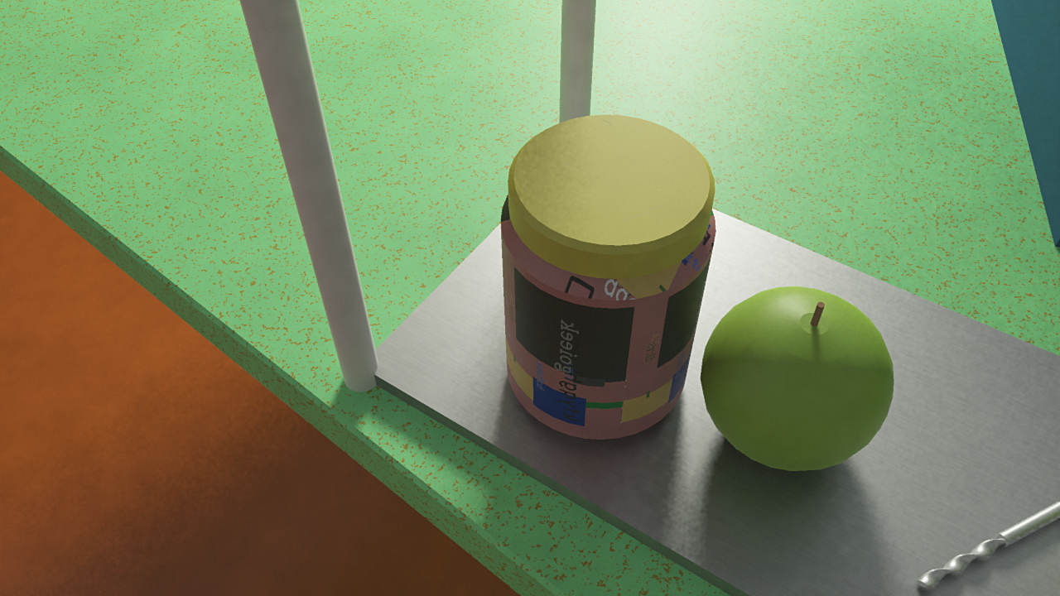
Operator: Please give distance of the spot at pixel (x=392, y=461) from the jar located at (x=604, y=272). Report lengths in cm.
Robot: 13.3 cm
Operator: Please give distance of the spot at pixel (x=574, y=8) from the spot at pixel (x=1023, y=432). Report lengths in cm.
Robot: 25.6 cm
Operator: Please give distance of the spot at pixel (x=752, y=281) from the spot at pixel (x=871, y=521). Report lengths in cm.
Robot: 12.1 cm
Operator: Please give distance of the spot at pixel (x=146, y=322) from the spot at pixel (x=314, y=132). Report lengths in cm.
Robot: 101.8 cm
Operator: Looking at this photo, would you say the jar located at (x=604, y=272) is nearer to the camera than the spot at pixel (x=146, y=322)? Return a boolean.
Robot: true
Operator: The spot at pixel (x=574, y=8) — depth, in cm?
Robot: 40.2 cm
Operator: What's the distance to the spot at pixel (x=1023, y=432) from the camera position, in cm?
Robot: 35.7 cm
Operator: Is the spot at pixel (x=392, y=461) out past 80 cm from the camera? Return a boolean.
Robot: false
